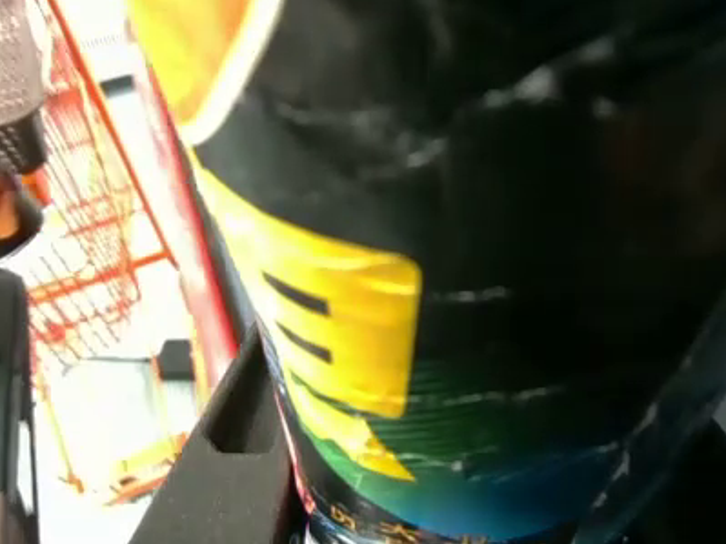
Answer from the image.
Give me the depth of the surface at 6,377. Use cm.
43.4 cm
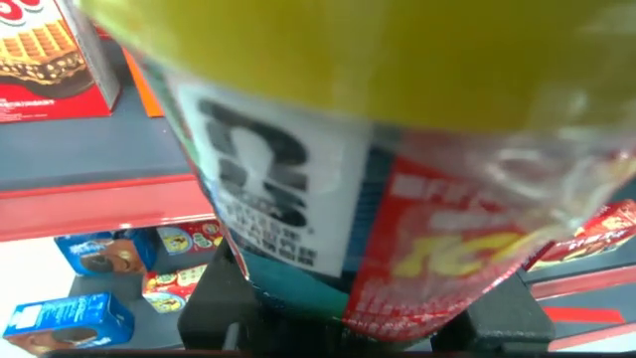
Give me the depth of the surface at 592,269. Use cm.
69.7 cm
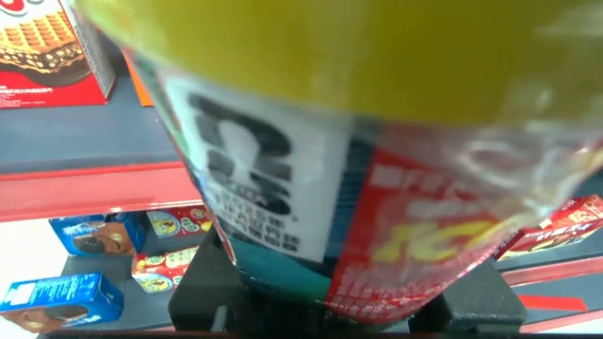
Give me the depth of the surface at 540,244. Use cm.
67.5 cm
